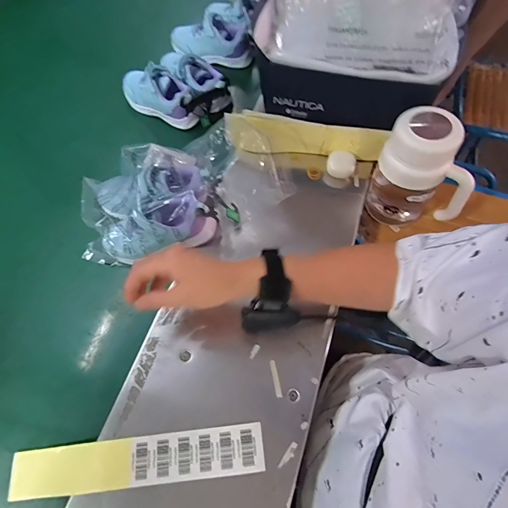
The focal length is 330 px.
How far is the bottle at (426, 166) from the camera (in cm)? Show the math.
Endpoints: (413, 107), (413, 221)
Physical size ≈ 18.2 cm
Size in the image = 221 − 107 = 114 px
Distance = focal length × physical size / size in the image = 330 × 18.2 / 114 = 52.7 cm
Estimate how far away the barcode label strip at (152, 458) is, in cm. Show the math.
Endpoints: (9, 477), (264, 446)
Physical size ≈ 31.3 cm
Size in the image = √((264 − 9)² + (477 − 446)²) = 257 px
Distance = focal length × physical size / size in the image = 330 × 31.3 / 257 = 40.2 cm
